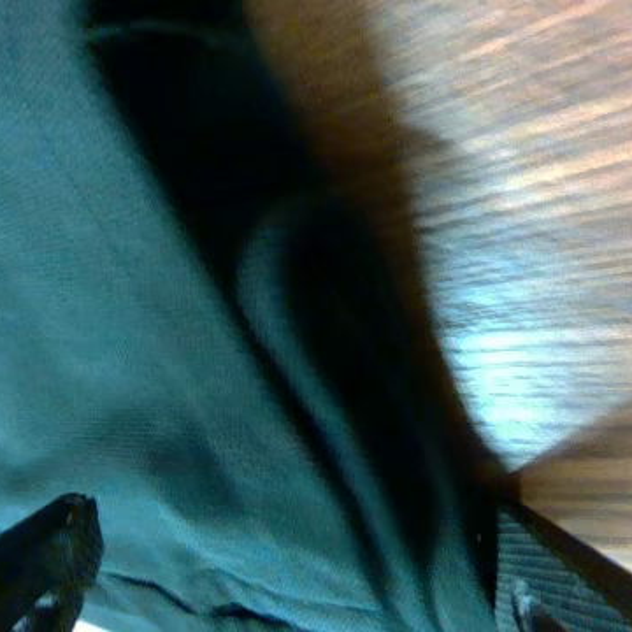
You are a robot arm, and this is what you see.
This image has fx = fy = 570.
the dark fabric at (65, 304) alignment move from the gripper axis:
1.7 inches to the left and 1.1 inches up
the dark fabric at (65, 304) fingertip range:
2.3 inches
